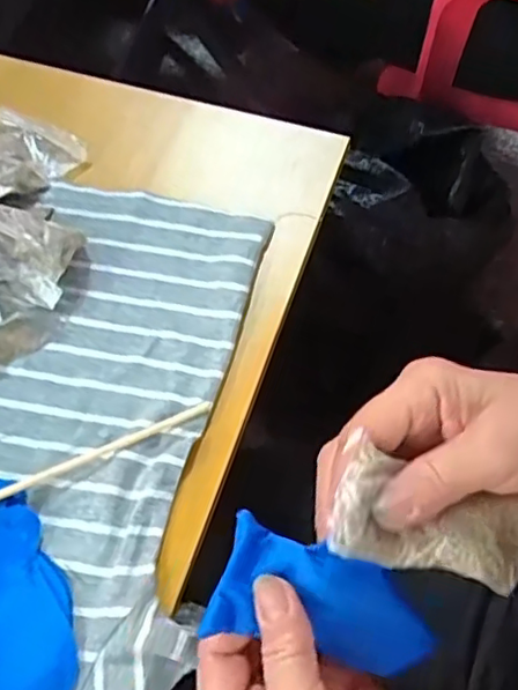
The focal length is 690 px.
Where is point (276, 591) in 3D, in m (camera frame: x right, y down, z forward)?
(0.008, 0.100, 0.283)

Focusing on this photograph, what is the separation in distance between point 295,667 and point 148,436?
162 millimetres

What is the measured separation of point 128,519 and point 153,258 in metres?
0.169

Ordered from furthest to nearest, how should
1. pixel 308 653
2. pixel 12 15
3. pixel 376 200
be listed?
pixel 12 15 > pixel 376 200 > pixel 308 653

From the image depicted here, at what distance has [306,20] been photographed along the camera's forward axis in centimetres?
87.6

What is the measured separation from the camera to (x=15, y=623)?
350 millimetres

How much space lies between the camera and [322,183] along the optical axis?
0.468 meters

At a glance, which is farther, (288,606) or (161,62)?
(161,62)

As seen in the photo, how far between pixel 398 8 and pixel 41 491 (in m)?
0.708

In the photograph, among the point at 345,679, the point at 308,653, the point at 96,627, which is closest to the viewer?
the point at 308,653

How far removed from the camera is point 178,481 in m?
0.380

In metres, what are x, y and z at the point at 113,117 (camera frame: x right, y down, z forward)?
(-0.111, -0.176, 0.540)

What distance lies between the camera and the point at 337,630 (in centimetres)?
28.8

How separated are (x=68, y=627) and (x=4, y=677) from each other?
35 mm

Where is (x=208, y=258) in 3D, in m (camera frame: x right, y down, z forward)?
(-0.031, -0.056, 0.447)

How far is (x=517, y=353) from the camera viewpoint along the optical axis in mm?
1033

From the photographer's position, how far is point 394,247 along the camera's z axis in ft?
2.251

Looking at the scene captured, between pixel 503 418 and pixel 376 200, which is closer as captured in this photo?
pixel 503 418

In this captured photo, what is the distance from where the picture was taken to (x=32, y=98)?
548mm

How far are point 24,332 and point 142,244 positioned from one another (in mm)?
93

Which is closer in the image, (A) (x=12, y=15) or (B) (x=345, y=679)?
(B) (x=345, y=679)

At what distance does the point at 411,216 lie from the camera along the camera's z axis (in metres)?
0.661

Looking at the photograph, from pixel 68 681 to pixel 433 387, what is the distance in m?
0.223
